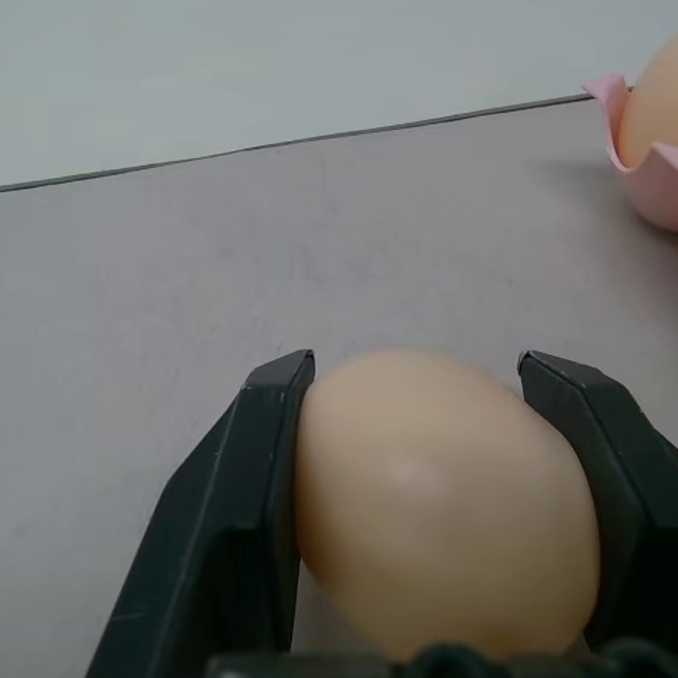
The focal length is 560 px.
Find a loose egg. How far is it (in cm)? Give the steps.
Pixel: (442, 503)
Endpoints: (297, 506), (594, 502)
Apparent size = sqrt((594 - 297)^2 + (506 - 502)^2) = 297 px
Actual size: about 3.8 cm
Depth = focal length * actual size / apparent size = 560 * 3.8 / 297 = 7.2 cm
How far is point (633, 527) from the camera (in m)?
0.06
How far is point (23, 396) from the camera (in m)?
0.12
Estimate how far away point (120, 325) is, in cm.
12.9
